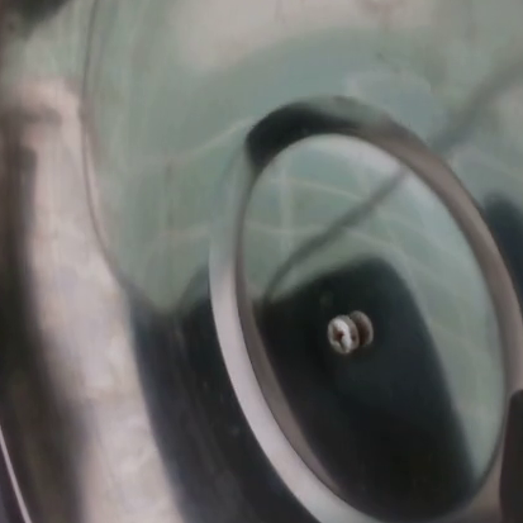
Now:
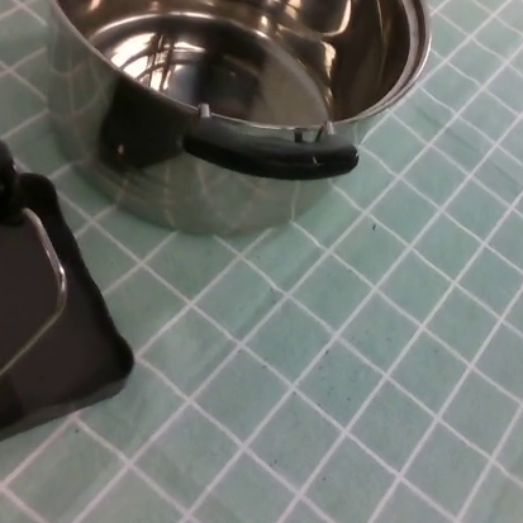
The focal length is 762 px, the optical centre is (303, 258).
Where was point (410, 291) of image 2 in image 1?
out of view
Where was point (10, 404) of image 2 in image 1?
out of view
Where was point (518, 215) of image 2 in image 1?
out of view
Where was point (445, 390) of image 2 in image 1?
out of view
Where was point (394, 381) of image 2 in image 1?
out of view
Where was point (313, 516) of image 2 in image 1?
out of view
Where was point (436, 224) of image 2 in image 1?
out of view
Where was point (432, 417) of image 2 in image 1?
out of view
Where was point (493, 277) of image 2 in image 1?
out of view
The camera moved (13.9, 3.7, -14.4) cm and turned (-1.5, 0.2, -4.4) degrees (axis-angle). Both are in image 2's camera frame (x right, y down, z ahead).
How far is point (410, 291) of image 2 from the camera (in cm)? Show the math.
In image 1: out of view, so can't triangulate
Estimated depth ≈ 52.8 cm
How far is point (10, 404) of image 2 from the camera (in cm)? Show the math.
In image 1: out of view, so can't triangulate
Estimated depth ≈ 40.3 cm
